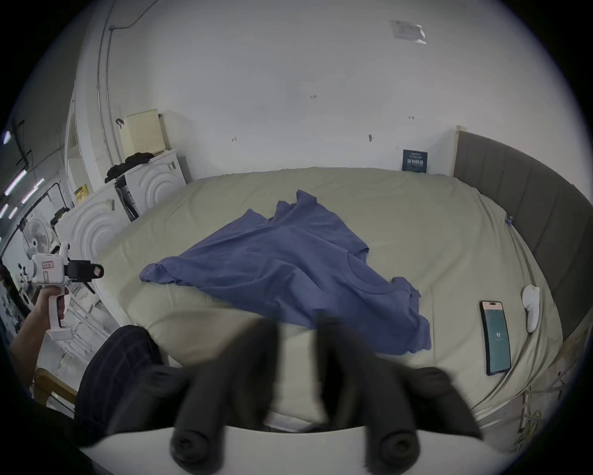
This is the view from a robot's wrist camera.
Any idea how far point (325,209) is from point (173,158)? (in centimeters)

149.1

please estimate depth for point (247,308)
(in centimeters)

31.8

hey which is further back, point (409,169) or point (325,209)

point (409,169)

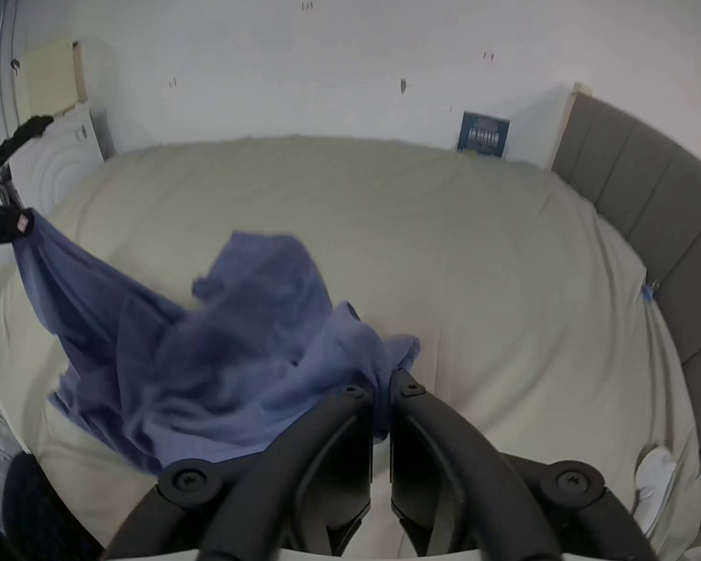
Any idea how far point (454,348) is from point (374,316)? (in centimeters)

11.0

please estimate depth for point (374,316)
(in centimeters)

34.5

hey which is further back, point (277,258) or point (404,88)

point (404,88)

